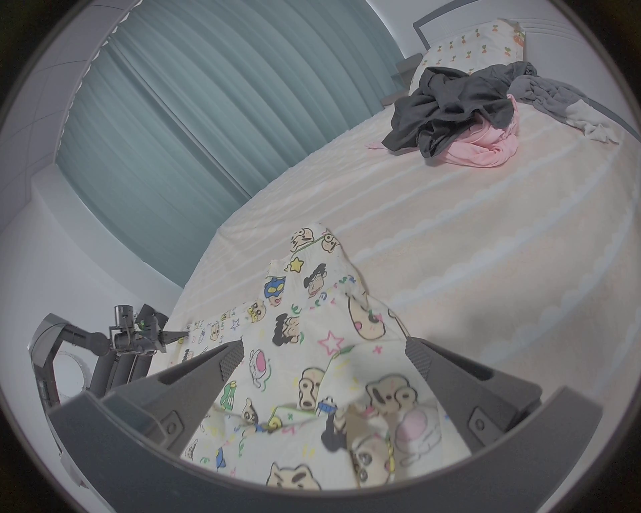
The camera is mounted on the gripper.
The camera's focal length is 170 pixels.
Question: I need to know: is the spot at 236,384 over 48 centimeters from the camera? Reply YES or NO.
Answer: NO

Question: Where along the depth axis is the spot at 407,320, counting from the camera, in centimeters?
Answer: 14.1 centimeters

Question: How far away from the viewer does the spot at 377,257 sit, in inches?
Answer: 8.2 inches

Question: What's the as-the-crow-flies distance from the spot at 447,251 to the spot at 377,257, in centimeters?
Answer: 8.1 centimeters

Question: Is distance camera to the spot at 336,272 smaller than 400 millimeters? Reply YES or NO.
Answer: YES

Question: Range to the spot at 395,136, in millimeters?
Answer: 305 millimeters

